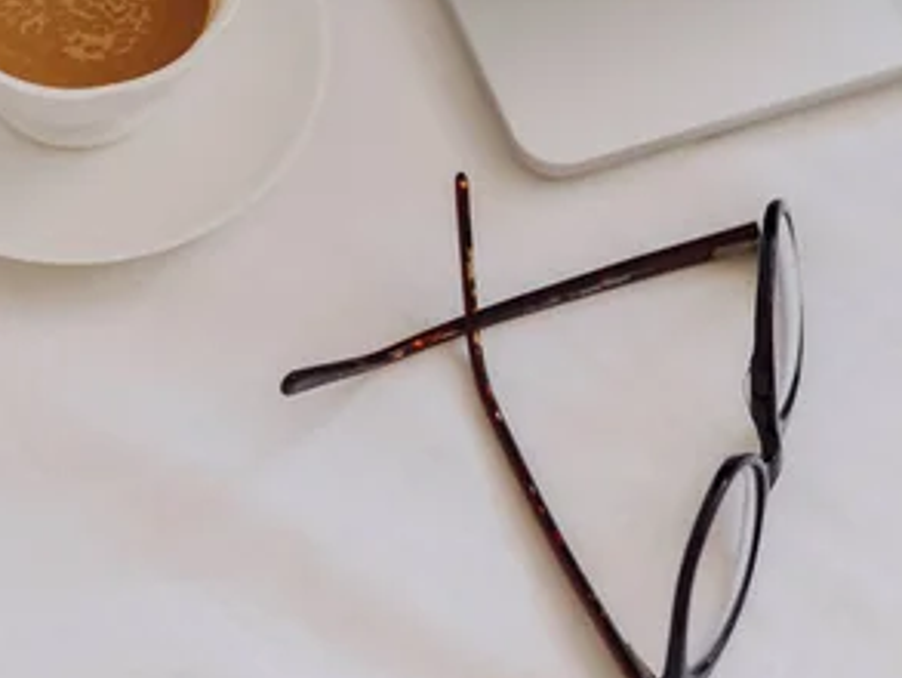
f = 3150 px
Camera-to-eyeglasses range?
78.3 cm

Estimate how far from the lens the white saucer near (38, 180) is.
79.4 cm

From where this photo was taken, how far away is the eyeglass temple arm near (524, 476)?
78.2 cm

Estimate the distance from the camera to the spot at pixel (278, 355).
79.2 cm

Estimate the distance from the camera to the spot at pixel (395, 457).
78.4 cm

